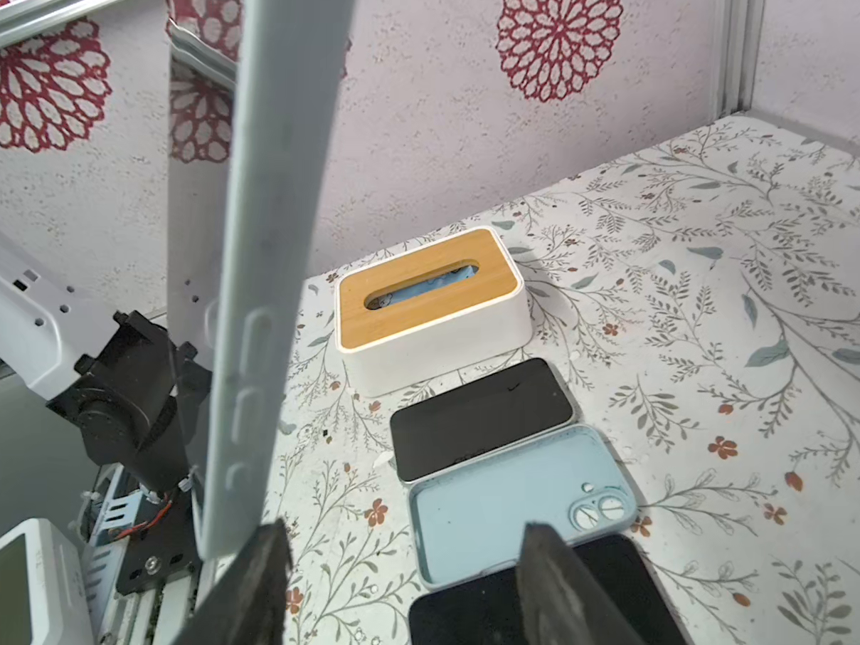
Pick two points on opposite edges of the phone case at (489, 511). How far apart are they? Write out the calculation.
Real span ~ 15.2 cm
Opposite edges: (414, 536), (619, 469)
Apparent span = sqrt((619 - 414)**2 + (536 - 469)**2) = 216 px
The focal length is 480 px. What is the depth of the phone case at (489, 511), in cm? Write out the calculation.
Distance from the camera = focal length * real span / apparent span = 480 * 15.2 / 216 = 33.8 cm
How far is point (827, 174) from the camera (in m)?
0.505
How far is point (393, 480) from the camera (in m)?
0.386
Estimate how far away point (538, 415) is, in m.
0.379
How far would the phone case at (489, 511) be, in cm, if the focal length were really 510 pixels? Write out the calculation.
Distance from the camera = focal length * real span / apparent span = 510 * 15.2 / 216 = 35.9 cm
